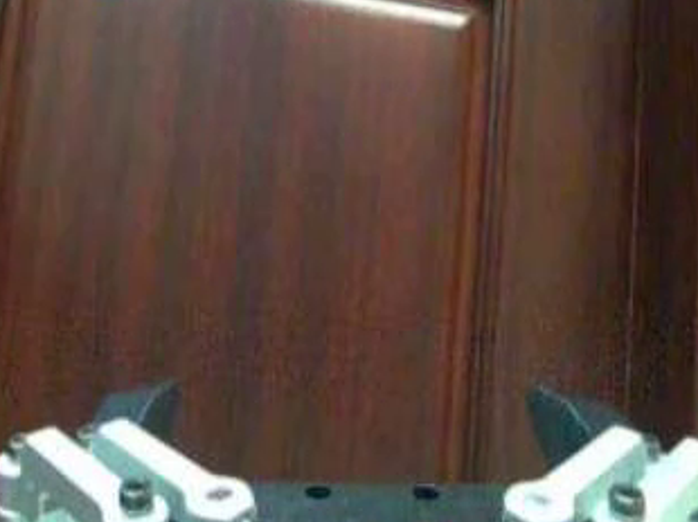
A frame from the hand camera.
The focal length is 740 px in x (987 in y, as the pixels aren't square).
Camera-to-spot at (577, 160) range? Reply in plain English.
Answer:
Depth: 0.645 metres.
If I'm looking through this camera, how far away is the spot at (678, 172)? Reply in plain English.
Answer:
I'd estimate 0.582 metres.
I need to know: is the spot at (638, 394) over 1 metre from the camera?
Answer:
Nope.
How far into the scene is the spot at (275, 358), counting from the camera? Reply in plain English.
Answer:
Looks like 0.613 metres.
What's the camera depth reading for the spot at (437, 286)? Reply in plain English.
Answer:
I'd estimate 0.631 metres.
